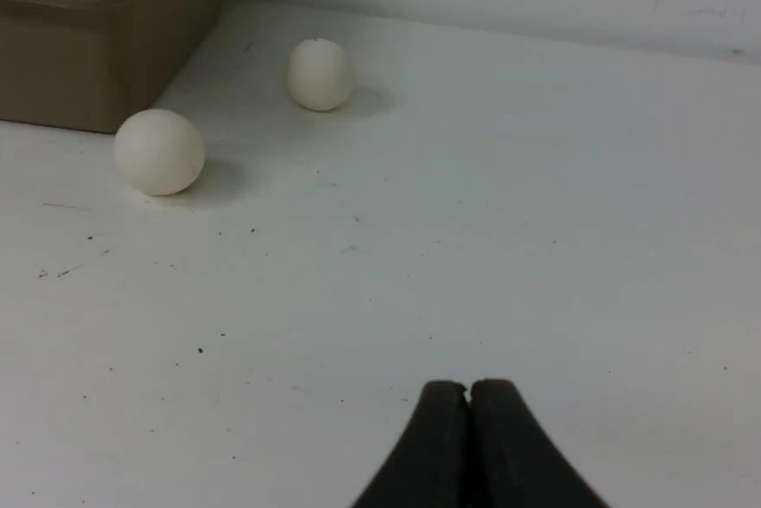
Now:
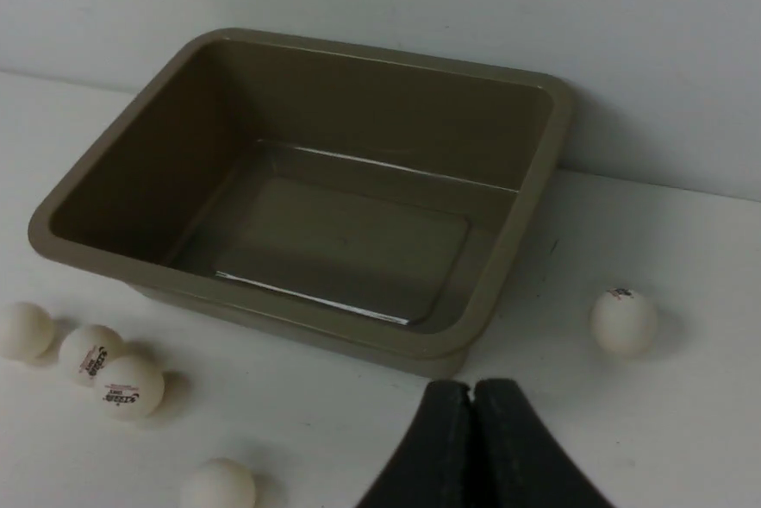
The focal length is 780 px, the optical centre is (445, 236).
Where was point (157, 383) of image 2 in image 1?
out of view
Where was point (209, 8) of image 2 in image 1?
out of view
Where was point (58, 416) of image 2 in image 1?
out of view
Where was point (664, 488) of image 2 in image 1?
[369, 198]
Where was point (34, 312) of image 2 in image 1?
out of view
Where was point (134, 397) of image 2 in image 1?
out of view
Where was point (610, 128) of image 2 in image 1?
out of view
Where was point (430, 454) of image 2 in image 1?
on the gripper
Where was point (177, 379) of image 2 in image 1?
out of view
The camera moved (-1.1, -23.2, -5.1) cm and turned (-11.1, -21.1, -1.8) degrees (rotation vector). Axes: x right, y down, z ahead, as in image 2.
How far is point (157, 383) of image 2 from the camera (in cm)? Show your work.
Same point in image 1: out of view, so can't triangulate
Estimated depth ≈ 48.8 cm
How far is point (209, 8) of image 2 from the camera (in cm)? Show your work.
Same point in image 1: out of view, so can't triangulate
Estimated depth ≈ 60.9 cm
